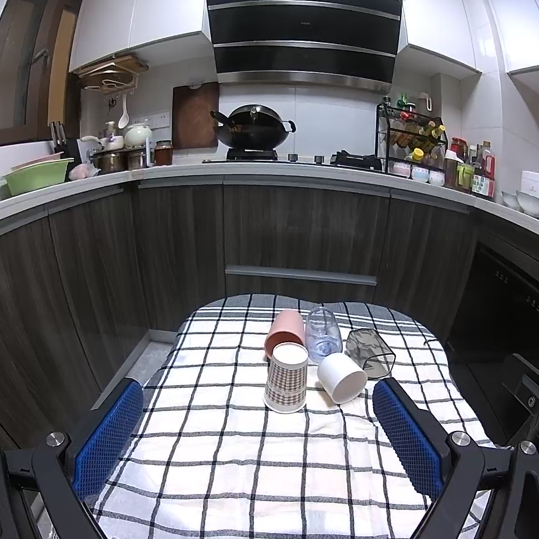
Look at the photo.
**Question:** If the wrist camera were aimed at the wok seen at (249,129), which way should it pan to aim at the white cup seen at (343,378), left or right?
**Answer:** right

**Question:** Photographed from the same distance, which would take up more pixels in the image, the wok or the white cup seen at (343,378)?
**Answer:** the wok

**Question:** If you rotated this photo by 180 degrees, would the wok be the lower of the two, compared with the checked paper cup seen at (284,395)?
**Answer:** yes

